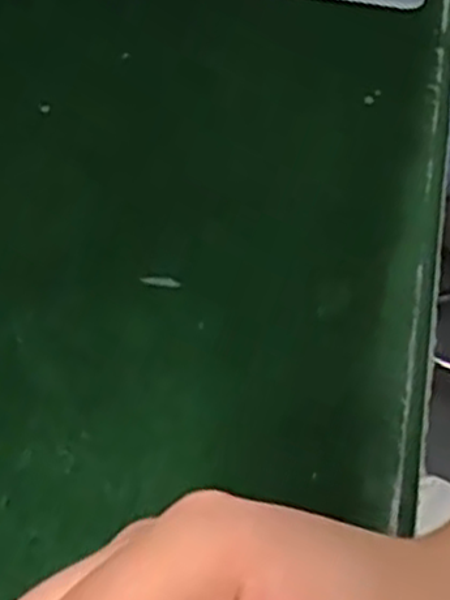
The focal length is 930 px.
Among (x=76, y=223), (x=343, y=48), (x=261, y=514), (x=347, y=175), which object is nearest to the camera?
(x=261, y=514)

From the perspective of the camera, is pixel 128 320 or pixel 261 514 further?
pixel 128 320

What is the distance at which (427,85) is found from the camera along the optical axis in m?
0.453

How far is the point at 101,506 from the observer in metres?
0.314

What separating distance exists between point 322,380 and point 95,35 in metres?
0.231

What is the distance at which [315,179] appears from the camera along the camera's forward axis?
1.420 ft

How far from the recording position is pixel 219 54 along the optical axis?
47.3 centimetres

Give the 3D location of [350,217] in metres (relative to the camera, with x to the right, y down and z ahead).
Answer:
(0.054, -0.036, 0.410)

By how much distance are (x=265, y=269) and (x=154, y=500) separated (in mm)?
110

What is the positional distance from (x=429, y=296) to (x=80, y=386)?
0.143 meters

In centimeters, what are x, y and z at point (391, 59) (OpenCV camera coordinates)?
(8.2, -11.8, 46.6)

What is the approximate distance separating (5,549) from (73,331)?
90mm

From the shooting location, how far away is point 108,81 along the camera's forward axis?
0.457 meters

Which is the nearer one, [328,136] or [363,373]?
[363,373]

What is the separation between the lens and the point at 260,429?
0.334m

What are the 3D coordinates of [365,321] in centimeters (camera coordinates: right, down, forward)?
(5.4, 0.8, 36.3)

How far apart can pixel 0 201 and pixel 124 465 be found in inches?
5.55

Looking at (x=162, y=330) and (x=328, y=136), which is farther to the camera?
(x=328, y=136)

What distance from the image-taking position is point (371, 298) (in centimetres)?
37.0

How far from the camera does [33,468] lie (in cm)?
32.4

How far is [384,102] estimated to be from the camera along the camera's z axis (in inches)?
17.69

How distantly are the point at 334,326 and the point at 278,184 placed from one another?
0.093m

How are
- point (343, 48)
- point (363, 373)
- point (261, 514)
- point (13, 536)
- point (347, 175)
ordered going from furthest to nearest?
point (343, 48)
point (347, 175)
point (363, 373)
point (13, 536)
point (261, 514)
